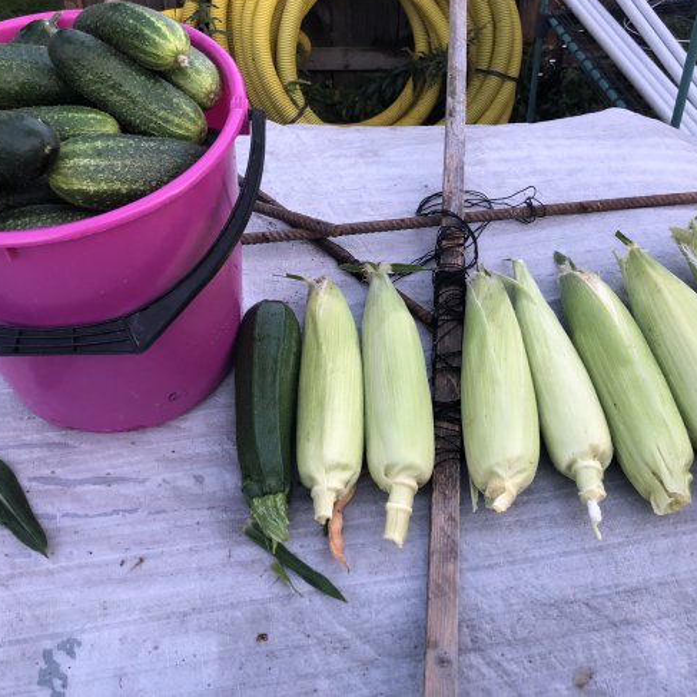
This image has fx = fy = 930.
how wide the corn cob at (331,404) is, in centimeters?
5.3 centimeters or so.

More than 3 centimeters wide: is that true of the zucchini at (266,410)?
yes

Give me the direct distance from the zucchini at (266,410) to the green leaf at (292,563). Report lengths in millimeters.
Around 130 millimeters, point to point.

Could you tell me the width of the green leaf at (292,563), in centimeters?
Close to 2.0 centimeters.

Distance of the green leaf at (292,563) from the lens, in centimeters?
The camera is 74.1 centimeters from the green leaf at (292,563).

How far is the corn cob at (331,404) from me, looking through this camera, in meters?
Somewhere near 0.780 meters.

